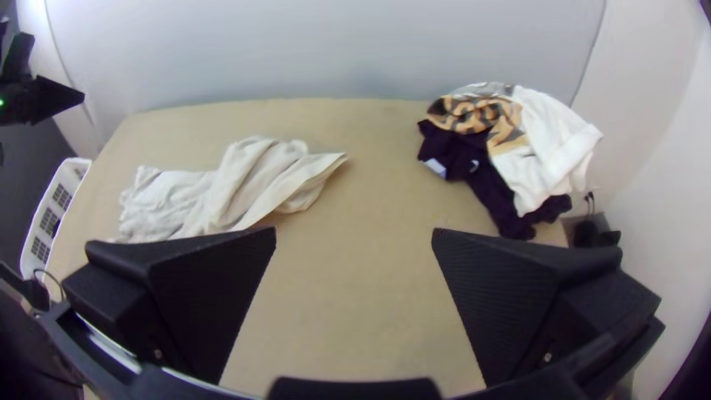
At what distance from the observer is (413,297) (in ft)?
0.941

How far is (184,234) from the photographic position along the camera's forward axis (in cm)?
32.7

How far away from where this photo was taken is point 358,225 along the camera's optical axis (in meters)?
0.358

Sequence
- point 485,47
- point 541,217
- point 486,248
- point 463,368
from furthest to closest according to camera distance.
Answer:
point 485,47
point 541,217
point 463,368
point 486,248

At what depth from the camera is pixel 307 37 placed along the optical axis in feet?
1.641

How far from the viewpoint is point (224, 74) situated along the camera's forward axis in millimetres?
561

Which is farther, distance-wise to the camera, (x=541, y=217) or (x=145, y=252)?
(x=541, y=217)

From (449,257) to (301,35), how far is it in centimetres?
54.7

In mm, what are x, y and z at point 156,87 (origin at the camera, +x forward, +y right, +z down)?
(567, -608, -253)

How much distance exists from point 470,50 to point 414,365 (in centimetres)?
60.8

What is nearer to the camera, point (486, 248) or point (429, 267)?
point (486, 248)

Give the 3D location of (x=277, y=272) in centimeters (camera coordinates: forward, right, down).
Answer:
(31.2, -10.6, 13.8)

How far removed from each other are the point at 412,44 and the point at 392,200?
353 millimetres

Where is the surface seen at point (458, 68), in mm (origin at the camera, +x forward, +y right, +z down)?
(540, 244, -242)

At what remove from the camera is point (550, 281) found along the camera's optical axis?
4.1 centimetres

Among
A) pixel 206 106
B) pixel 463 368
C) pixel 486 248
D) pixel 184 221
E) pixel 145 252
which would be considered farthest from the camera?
pixel 206 106

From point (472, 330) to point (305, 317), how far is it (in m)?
0.261

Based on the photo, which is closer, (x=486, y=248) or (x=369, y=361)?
(x=486, y=248)

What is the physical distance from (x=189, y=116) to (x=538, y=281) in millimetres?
736

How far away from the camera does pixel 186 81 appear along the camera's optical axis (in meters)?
0.567

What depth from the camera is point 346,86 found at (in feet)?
1.945

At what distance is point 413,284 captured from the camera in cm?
29.9

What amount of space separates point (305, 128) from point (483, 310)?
1.559 ft
